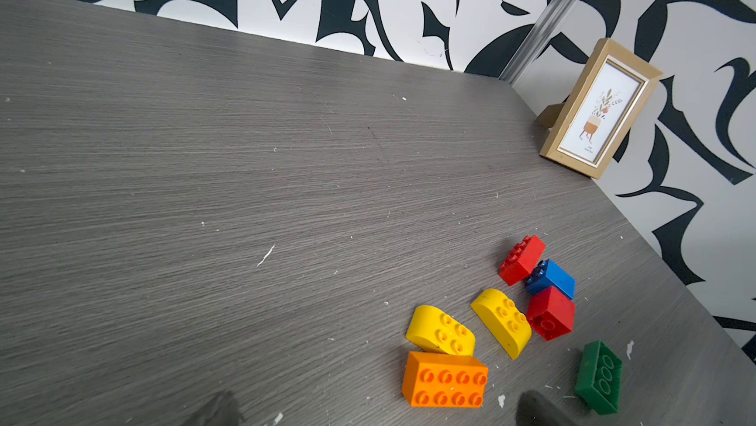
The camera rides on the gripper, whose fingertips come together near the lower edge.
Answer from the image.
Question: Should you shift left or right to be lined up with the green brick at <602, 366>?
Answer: right

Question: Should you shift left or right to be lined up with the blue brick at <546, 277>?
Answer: right

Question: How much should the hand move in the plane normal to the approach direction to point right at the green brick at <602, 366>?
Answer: In the tool frame, pointing the fingers straight at the green brick at <602, 366> calls for a shift of 24.3cm to the right and 16.0cm down.

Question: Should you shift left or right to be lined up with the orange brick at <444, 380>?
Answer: right

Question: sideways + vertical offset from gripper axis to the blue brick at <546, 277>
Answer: The sideways and vertical offset from the gripper's axis to the blue brick at <546, 277> is 19.5cm to the right and 9.1cm down.

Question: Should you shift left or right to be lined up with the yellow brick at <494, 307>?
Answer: right

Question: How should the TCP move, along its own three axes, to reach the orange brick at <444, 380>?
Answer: The gripper should go 5.4cm to the right, 9.7cm down and 9.1cm forward.

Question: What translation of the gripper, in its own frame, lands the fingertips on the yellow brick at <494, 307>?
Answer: In the gripper frame, the offset from the fingertips to the yellow brick at <494, 307> is 12.1cm to the right, 9.7cm down and 17.2cm forward.

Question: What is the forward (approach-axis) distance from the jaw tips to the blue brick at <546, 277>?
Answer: 21.5cm in the pointing direction.

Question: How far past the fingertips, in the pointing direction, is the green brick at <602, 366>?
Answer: About 16.0cm along the axis.

